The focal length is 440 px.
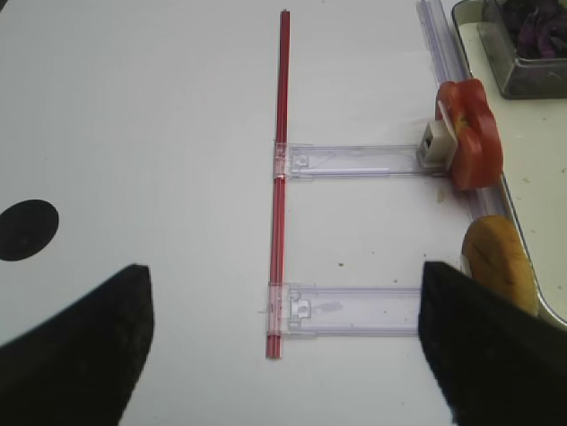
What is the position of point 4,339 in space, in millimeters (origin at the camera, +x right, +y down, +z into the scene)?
(-210, 95, 339)

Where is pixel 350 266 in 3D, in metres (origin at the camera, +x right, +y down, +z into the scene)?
(0.053, 0.042, 0.351)

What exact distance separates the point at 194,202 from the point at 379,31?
0.29 metres

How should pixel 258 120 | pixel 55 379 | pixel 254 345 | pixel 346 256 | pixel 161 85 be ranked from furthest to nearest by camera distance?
pixel 161 85 → pixel 258 120 → pixel 346 256 → pixel 254 345 → pixel 55 379

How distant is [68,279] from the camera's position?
36.1 centimetres

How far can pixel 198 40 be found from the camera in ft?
1.65

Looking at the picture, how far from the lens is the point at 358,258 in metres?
0.35

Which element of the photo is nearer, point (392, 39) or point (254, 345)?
point (254, 345)

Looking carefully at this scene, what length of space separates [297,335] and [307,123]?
0.676ft

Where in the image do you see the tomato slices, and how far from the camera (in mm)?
(471, 131), 335 mm

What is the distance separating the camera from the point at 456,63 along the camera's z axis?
460 mm

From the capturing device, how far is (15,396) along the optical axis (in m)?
0.06

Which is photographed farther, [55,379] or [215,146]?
[215,146]

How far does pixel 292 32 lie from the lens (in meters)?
0.50

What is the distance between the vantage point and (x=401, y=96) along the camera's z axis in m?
0.44

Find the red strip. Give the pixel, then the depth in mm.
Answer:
[278,176], 399 mm

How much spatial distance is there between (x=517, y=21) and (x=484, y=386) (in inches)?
18.50

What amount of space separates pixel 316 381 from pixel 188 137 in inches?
9.90

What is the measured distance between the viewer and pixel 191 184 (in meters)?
0.40
